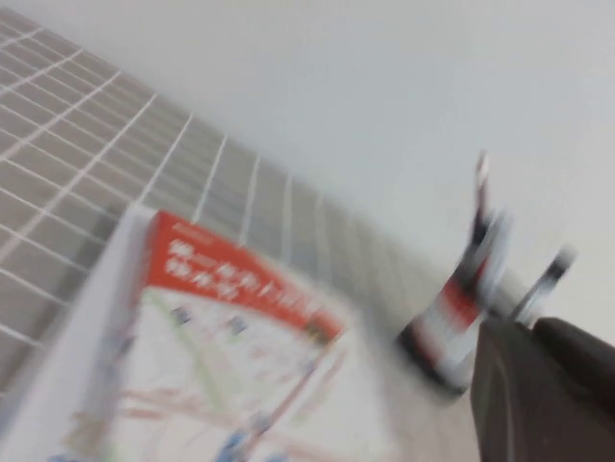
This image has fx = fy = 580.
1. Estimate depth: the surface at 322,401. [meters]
Estimated at 0.358 meters.
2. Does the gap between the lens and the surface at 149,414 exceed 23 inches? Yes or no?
no
